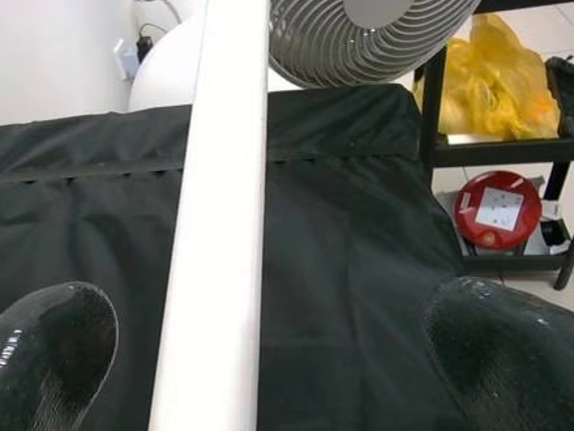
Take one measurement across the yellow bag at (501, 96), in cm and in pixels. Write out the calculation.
Real span ~ 21.4 cm
Opposite edges: (497, 140), (509, 25)
Apparent span = sqrt((509 - 497)**2 + (140 - 25)**2) = 116 px
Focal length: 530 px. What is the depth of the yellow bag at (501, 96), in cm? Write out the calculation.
Depth = focal length * real span / apparent span = 530 * 21.4 / 116 = 97.8 cm
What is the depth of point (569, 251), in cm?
107.8
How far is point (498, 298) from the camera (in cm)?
8.4
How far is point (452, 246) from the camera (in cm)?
32.4
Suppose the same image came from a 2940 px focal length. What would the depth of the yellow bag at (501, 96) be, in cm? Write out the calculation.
Depth = focal length * real span / apparent span = 2940 * 21.4 / 116 = 542.4 cm
